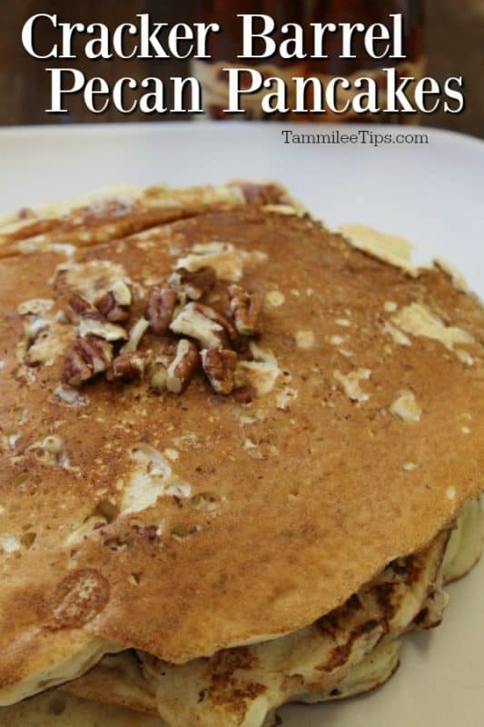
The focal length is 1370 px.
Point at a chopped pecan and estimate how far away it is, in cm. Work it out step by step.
Pixel: (203, 325)
Endpoints: (176, 315), (236, 336)
Apparent size = √((236 − 176)² + (336 − 315)²) = 64 px
Actual size ≈ 1.5 cm
Depth = focal length × actual size ÷ apparent size = 1370 × 1.5 ÷ 64 = 32.1 cm
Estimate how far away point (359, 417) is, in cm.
31.4
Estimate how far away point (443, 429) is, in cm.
31.3
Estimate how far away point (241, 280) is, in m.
0.34
